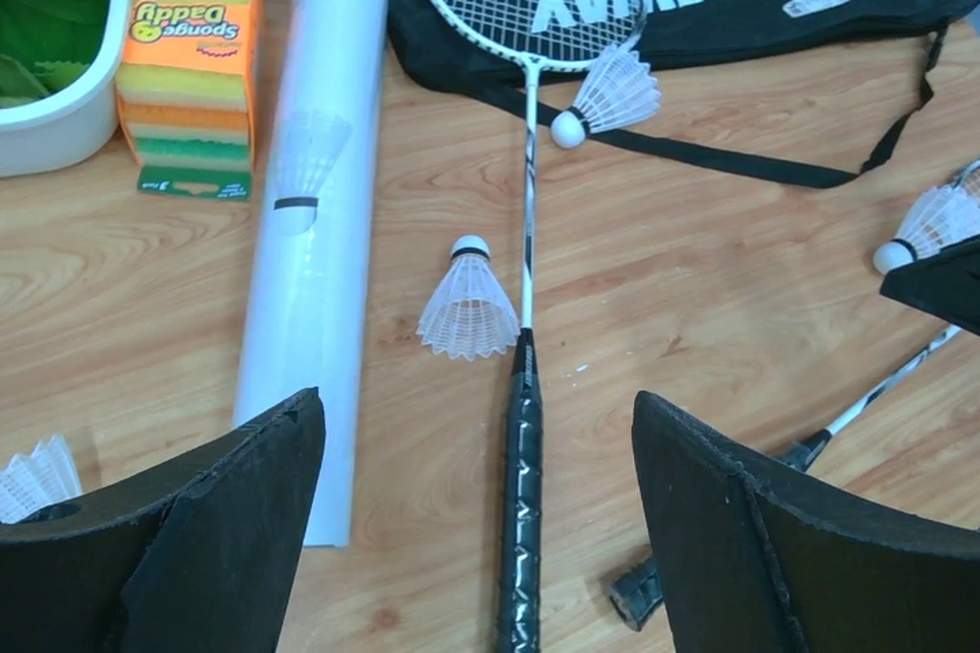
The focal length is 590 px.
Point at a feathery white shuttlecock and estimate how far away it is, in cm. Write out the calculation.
Position in the image: (470, 325)
Edges: (439, 286), (517, 321)
Apparent size = √((517 − 439)² + (321 − 286)²) = 85 px
Actual size ≈ 5.1 cm
Distance from the camera = focal length × actual size / apparent size = 590 × 5.1 / 85 = 35.4 cm
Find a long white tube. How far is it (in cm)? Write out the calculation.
Position in the image: (301, 353)
Edges: (255, 266), (366, 274)
Apparent size = √((366 − 255)² + (274 − 266)²) = 111 px
Actual size ≈ 6.1 cm
Distance from the camera = focal length × actual size / apparent size = 590 × 6.1 / 111 = 32.4 cm
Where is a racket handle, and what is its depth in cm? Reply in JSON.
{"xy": [517, 619], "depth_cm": 32.1}
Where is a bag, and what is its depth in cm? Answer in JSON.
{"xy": [703, 33], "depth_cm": 52.0}
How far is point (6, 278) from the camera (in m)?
0.344
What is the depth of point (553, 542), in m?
0.363
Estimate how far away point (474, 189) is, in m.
0.430
